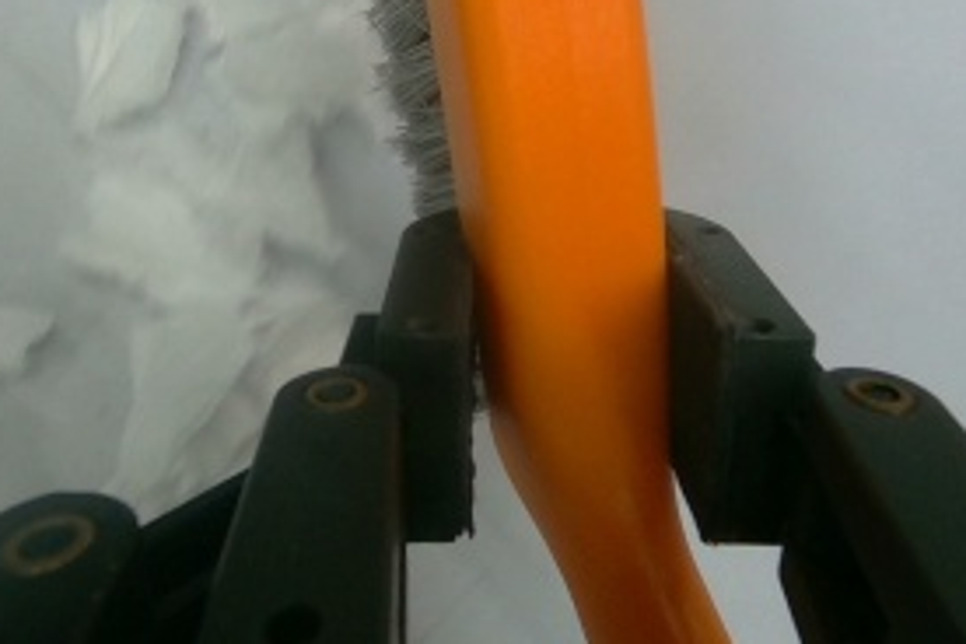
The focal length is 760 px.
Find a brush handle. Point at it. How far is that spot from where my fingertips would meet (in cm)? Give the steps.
Where the fingertips would meet: pixel (552, 274), depth ≈ 11.2 cm
Brush handle: pixel (558, 162), depth ≈ 8.3 cm
Ahead = object depth - fingertip depth = 8.3 - 11.2 = -2.9 cm
Right of the fingertips ≈ -0.2 cm
Down from the fingertips ≈ -1.4 cm
Total distance = √(ahead² + right² + down²) = √((-2.9)² + (-0.2)² + (-1.4)²) = 3.2 cm
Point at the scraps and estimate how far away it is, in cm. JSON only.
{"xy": [152, 162], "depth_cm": 19.0}
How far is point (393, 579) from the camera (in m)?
0.051
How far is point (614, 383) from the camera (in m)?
0.088
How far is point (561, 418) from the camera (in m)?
0.088
